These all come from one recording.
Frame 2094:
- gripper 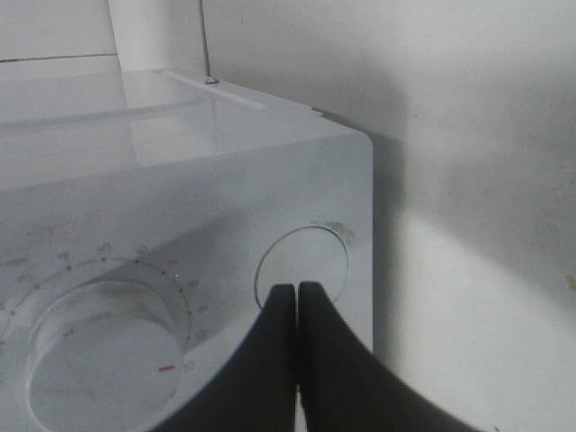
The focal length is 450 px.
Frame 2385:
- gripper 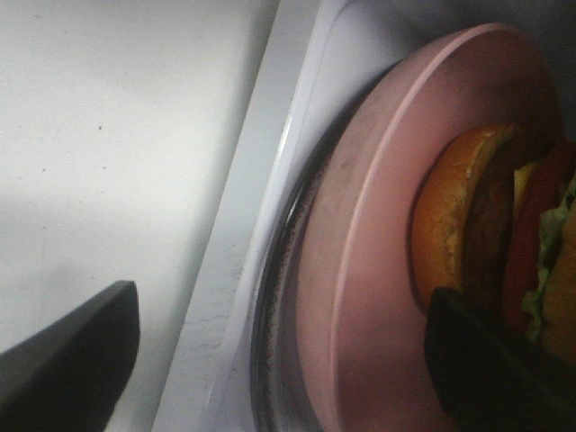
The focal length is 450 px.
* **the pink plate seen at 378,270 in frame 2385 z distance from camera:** 19.8 centimeters
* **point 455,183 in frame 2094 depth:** 13.9 centimeters
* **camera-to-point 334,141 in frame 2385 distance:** 17.4 centimeters
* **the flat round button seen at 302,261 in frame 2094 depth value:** 14.6 centimeters
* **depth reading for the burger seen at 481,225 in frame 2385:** 18.4 centimeters
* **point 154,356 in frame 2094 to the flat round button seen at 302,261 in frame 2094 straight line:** 5.3 centimeters
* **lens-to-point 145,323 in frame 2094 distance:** 11.2 centimeters
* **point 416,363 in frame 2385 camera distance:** 22.0 centimeters
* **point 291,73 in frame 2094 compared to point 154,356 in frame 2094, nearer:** point 154,356 in frame 2094
